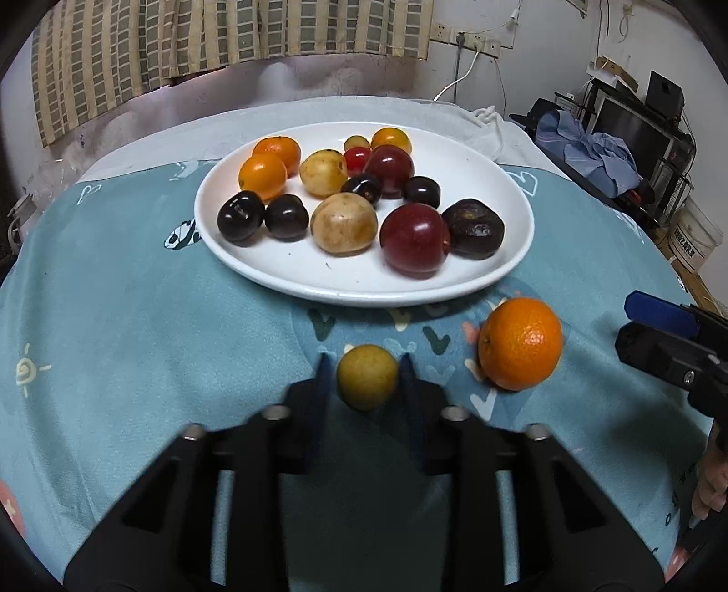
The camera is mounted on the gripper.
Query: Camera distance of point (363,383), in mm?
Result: about 103 mm
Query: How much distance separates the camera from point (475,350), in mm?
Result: about 136 mm
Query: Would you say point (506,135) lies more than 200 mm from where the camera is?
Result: yes
